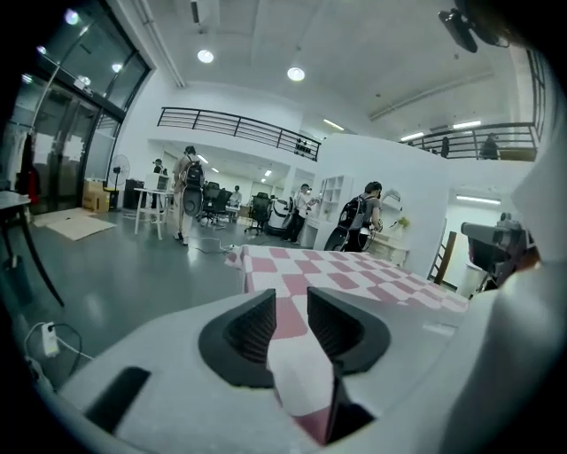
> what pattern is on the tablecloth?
It has a pink and white checkered pattern.
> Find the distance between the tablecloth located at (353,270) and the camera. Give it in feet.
1.5
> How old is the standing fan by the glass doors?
Can't tell from the photo.
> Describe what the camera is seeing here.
A fisheye view past two dark gripper fingers shows a table with a checkered cover in a large white-walled room, with several people, some wearing backpacks, standing around in the background.
